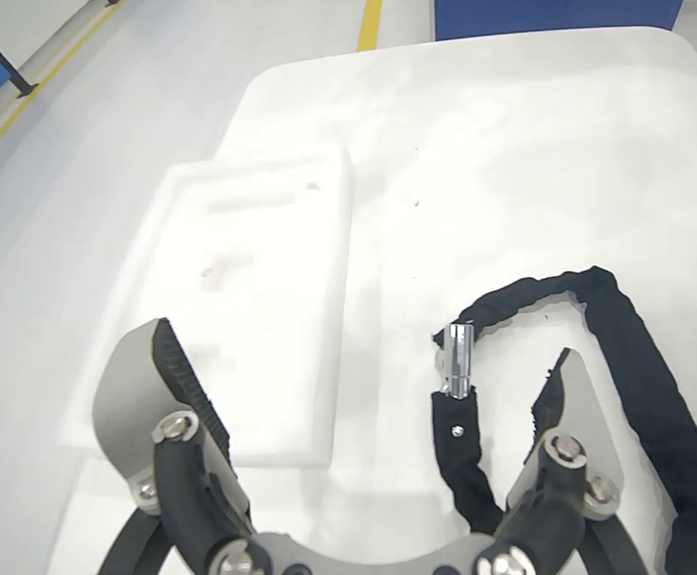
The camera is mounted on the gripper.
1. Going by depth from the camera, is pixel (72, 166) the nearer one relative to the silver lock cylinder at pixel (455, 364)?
nope
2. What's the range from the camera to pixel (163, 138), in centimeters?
about 180.5 cm
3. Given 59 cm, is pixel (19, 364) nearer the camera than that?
nope
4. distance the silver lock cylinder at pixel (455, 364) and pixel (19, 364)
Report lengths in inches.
about 61.3 in
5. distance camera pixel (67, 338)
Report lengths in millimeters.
about 1214 mm
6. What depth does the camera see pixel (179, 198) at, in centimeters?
about 39.4 cm
